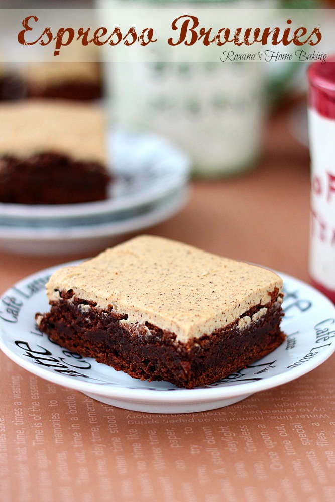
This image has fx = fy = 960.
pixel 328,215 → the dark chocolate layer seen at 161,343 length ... 3 inches
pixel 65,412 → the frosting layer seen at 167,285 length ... 2 inches
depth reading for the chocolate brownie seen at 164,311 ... 11 inches
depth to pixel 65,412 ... 11 inches
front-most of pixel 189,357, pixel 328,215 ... pixel 189,357
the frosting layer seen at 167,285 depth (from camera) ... 12 inches
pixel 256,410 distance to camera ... 12 inches
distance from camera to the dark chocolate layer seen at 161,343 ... 11 inches
